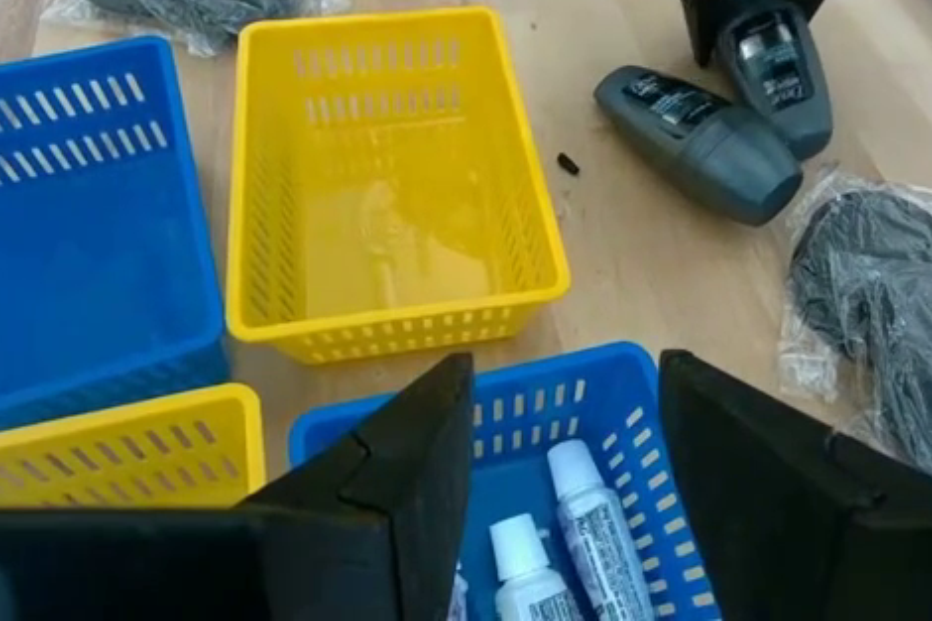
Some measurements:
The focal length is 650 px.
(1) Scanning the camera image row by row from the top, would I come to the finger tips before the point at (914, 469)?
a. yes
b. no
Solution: a. yes
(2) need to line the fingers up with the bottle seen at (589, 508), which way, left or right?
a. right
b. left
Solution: a. right
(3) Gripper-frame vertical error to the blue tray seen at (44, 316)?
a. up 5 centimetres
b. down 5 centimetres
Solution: b. down 5 centimetres
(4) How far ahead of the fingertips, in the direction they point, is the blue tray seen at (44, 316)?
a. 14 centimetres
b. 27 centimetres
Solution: a. 14 centimetres
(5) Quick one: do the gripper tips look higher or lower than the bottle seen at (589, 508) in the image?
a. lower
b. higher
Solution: b. higher
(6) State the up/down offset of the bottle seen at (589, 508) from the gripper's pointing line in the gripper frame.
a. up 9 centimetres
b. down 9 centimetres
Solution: b. down 9 centimetres
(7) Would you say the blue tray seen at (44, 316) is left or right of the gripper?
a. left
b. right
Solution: a. left
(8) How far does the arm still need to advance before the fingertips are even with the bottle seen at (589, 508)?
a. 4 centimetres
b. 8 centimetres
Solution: b. 8 centimetres
